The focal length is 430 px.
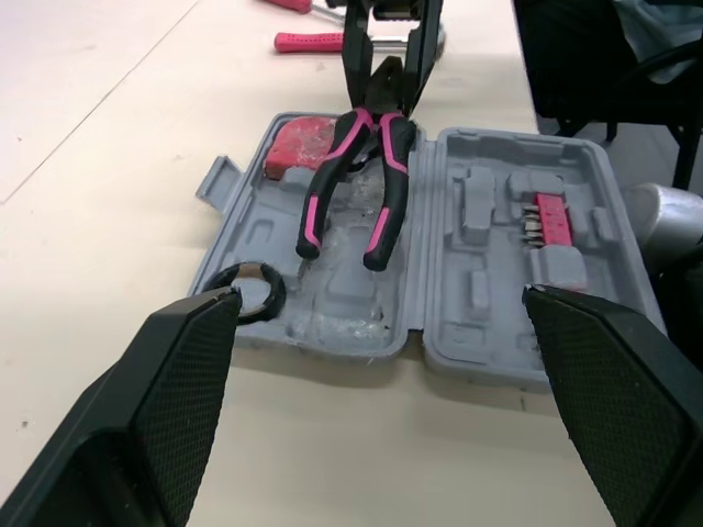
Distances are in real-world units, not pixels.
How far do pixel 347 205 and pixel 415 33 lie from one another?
4.41 inches

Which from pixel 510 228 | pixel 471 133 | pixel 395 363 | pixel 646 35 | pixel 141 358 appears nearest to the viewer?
pixel 141 358

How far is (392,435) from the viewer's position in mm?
204

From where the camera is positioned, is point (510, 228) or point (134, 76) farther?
point (134, 76)

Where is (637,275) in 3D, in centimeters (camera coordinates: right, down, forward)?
(15.9, 0.8, 23.4)

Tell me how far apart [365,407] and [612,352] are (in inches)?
6.28

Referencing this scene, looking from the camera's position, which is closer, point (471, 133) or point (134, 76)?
point (471, 133)

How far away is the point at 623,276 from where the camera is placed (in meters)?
0.241

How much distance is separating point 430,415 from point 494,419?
0.031m

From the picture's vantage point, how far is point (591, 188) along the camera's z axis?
0.963ft

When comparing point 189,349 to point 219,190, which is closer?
point 189,349

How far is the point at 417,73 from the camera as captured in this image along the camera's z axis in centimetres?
25.0

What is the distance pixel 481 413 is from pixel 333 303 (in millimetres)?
96

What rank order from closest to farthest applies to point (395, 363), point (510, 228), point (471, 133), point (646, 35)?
point (395, 363) < point (510, 228) < point (471, 133) < point (646, 35)

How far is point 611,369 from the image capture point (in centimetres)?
7.0

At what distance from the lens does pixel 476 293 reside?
239 millimetres

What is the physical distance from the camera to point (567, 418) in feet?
0.278

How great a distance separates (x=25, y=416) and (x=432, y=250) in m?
0.236

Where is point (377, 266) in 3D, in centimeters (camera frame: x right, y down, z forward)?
(1.4, 0.2, 21.3)

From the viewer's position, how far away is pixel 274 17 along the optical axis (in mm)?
509

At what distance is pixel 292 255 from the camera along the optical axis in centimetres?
26.3

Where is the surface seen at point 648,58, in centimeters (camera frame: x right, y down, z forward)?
(60.2, -40.7, 85.0)

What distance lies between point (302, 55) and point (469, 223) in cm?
29.3
